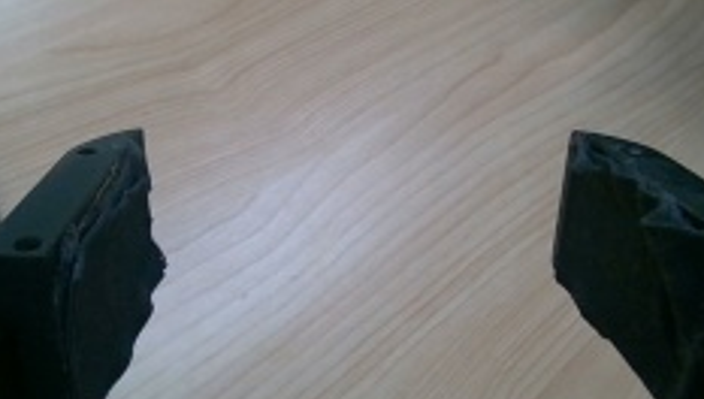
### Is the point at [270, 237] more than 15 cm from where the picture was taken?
Yes

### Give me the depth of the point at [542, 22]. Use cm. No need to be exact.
36 cm

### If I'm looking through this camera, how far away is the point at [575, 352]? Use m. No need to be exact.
0.26 m

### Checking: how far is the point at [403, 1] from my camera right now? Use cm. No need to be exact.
33 cm

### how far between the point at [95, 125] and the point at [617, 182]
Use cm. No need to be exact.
20 cm

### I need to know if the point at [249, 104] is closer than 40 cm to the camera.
Yes

